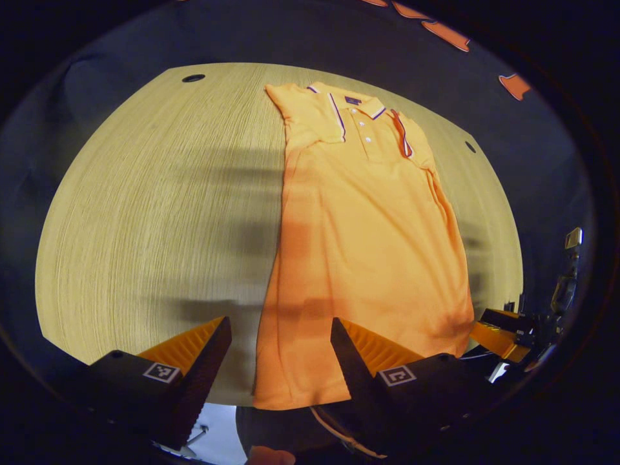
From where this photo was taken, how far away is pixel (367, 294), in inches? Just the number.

8.1

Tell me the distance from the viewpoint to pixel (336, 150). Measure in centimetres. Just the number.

28.1

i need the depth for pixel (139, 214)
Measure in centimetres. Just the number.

17.3

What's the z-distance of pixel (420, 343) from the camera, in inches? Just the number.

7.9

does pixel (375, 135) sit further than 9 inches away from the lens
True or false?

True

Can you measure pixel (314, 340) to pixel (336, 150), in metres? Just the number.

0.278

